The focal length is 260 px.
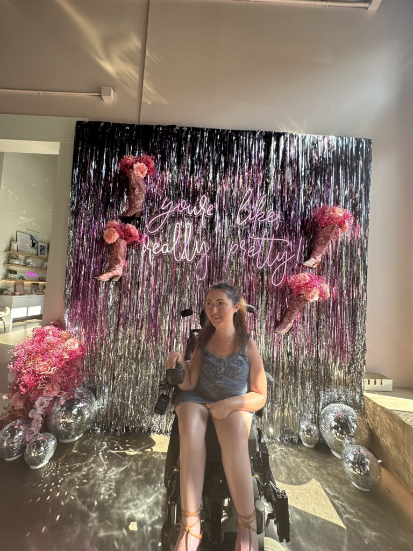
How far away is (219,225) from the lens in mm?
2551

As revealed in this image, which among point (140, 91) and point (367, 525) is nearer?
point (367, 525)

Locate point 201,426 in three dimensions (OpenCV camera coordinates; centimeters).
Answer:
(-3, 87, 150)

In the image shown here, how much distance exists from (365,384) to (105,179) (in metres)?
3.30

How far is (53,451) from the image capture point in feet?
6.82

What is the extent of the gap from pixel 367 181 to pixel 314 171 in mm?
539

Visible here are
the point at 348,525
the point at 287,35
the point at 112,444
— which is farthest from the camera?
the point at 287,35

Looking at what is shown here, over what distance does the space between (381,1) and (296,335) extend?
142 inches

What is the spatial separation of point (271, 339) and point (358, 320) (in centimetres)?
88

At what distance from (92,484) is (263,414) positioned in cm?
152

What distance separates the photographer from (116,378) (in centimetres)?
251

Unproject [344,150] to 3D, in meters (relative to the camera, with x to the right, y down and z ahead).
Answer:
(1.41, -1.27, 2.63)

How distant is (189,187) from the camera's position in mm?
2582

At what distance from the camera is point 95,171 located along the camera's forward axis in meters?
2.64

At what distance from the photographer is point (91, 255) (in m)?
2.60

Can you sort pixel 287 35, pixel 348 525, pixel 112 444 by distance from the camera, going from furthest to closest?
pixel 287 35 → pixel 112 444 → pixel 348 525

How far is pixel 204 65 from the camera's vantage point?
2783mm

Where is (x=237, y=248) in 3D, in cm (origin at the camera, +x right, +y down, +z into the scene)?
(30, -27, 254)

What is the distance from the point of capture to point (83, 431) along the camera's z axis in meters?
2.31

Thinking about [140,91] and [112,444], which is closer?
[112,444]

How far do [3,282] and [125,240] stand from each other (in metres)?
5.01

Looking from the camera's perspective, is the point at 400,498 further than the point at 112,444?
No

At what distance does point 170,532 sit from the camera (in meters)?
1.32
